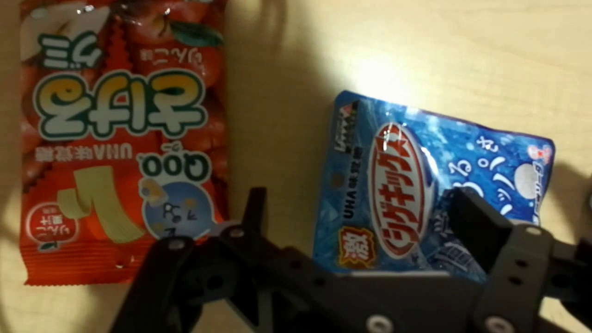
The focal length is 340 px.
Find out if the table at 278,115 is farther than 90 mm from the camera
Answer in JSON.

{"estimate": true}

How far does the point at 302,137 lie from the point of view of this shot in mm? Answer in JSON.

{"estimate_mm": 178}

Distance of the point at 562,171 from the lens in mm? Answer in JSON.

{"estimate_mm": 180}

How far does the camera sit from the glossy blue pack at 430,170 in mm? Answer in JSON.

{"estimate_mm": 161}

How far away from the viewer does the point at 15,289 sit in mm? Answer in JSON.

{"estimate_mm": 171}

